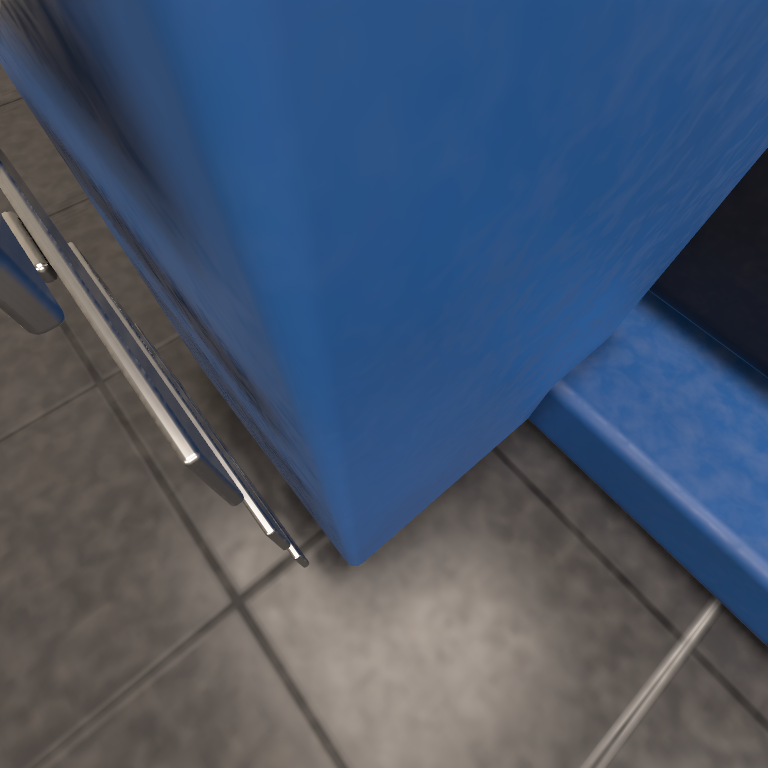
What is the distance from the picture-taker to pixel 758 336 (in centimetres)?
83.3

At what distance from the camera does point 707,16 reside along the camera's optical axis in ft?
0.674

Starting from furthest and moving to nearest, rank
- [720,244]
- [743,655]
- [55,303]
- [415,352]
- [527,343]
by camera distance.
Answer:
[743,655], [720,244], [527,343], [415,352], [55,303]

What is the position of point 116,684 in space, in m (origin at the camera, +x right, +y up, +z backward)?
(-0.468, -0.525, -0.803)

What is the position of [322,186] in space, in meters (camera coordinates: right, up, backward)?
(-0.017, 0.054, -0.125)

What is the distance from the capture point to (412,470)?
52.8 centimetres

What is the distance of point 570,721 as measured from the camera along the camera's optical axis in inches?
31.33

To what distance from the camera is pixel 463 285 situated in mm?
239

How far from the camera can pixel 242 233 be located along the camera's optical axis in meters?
0.133

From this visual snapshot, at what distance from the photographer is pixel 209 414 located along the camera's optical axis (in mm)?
1043

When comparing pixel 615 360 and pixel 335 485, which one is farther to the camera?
pixel 615 360

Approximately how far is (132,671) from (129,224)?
0.808 meters

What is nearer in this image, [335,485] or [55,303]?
[55,303]

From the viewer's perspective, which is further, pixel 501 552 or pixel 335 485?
pixel 501 552

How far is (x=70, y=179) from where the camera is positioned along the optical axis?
4.545 feet

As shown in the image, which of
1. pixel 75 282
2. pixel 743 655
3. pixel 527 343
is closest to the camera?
pixel 75 282

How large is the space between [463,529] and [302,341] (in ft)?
2.775

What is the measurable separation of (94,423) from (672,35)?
1156 millimetres

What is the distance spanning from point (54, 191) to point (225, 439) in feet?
3.263

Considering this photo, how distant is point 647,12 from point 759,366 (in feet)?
3.081

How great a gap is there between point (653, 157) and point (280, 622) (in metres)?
0.890

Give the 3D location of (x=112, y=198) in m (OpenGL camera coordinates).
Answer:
(-0.216, 0.148, -0.365)

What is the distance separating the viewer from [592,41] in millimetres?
160
